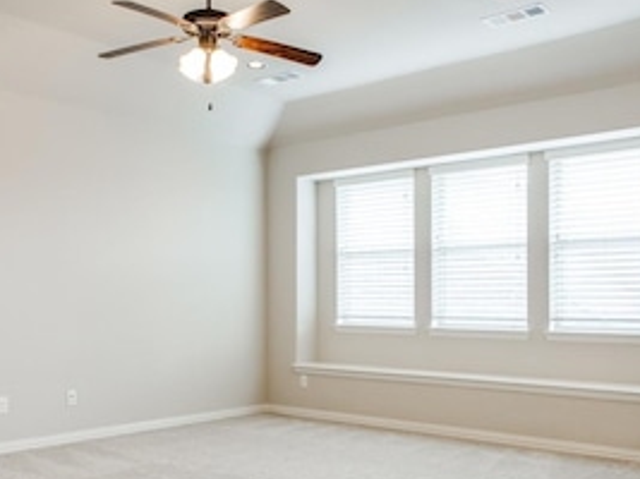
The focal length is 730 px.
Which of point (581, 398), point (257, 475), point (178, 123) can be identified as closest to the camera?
point (257, 475)

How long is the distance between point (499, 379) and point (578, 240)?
1.27m

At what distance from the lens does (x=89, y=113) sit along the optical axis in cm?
599

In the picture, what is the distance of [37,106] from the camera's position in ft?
18.4

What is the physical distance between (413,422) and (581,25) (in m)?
3.40

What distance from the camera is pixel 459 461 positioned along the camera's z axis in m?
5.26

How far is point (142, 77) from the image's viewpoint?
19.5 feet

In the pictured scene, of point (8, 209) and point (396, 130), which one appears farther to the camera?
point (396, 130)

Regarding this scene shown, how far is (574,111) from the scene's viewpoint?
583 cm

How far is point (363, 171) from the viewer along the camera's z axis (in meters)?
7.18

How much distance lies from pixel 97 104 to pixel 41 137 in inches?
22.8

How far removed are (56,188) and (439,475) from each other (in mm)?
3599

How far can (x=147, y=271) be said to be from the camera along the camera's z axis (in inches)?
250

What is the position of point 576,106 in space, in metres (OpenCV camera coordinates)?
(1.89, -0.98, 5.83)

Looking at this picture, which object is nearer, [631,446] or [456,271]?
[631,446]

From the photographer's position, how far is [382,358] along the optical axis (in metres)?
7.12

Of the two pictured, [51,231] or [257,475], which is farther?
[51,231]

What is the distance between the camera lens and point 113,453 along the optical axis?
5.22 m

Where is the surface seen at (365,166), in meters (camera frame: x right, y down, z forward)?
(0.40, -0.67, 7.03)

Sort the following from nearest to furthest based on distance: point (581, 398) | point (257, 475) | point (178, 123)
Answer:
point (257, 475) < point (581, 398) < point (178, 123)

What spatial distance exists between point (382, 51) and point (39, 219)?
9.63ft

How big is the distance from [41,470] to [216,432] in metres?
1.81

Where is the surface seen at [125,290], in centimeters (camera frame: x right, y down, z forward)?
(-168, 45, 615)
